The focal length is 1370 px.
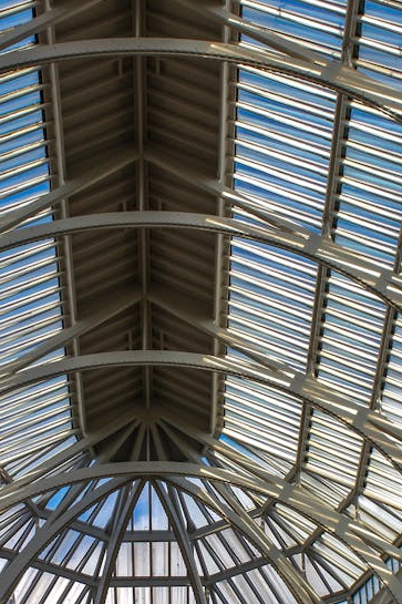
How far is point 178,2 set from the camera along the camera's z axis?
25666mm

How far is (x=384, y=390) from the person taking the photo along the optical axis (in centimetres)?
3234

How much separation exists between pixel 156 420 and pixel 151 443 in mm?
966

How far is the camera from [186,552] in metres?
38.7

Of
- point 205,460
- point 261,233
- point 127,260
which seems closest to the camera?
point 261,233

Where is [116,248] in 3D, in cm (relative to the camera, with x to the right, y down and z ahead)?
(-197, -123, 3220)

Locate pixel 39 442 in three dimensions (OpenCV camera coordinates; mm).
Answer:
(-4541, 3938, 38225)

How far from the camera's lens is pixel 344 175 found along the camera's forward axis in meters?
27.9

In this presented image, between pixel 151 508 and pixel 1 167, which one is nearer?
pixel 1 167

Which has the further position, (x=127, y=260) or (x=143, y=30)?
(x=127, y=260)

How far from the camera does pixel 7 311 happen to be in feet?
106

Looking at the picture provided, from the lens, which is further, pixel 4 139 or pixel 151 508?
pixel 151 508

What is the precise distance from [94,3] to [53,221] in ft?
17.5

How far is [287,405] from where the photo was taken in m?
35.2

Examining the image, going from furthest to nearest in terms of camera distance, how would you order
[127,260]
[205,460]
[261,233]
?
1. [205,460]
2. [127,260]
3. [261,233]

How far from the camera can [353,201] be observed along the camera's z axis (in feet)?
92.8

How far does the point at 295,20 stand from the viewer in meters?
25.8

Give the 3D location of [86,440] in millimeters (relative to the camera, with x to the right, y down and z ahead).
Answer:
(-3150, 3815, 37658)

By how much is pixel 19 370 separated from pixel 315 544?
1185cm

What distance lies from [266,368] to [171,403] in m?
6.00

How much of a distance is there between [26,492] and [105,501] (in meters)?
6.83

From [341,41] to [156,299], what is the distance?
992 centimetres

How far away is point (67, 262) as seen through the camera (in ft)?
103
